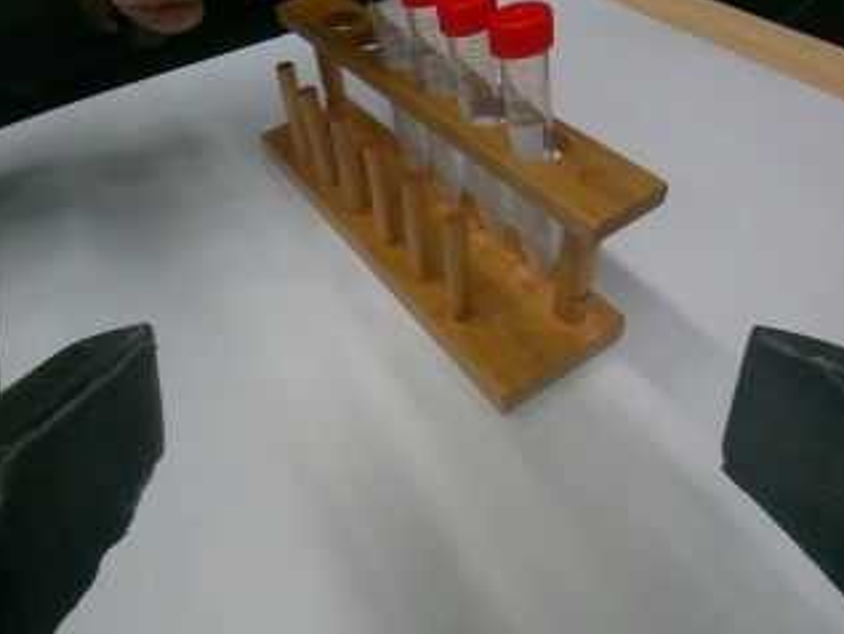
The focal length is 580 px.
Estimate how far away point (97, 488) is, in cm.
7.0
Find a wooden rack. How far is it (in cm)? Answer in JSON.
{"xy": [517, 326], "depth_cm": 25.1}
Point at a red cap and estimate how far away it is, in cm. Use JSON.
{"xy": [523, 33], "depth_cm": 18.3}
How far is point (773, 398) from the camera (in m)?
0.08
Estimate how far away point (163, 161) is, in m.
0.39
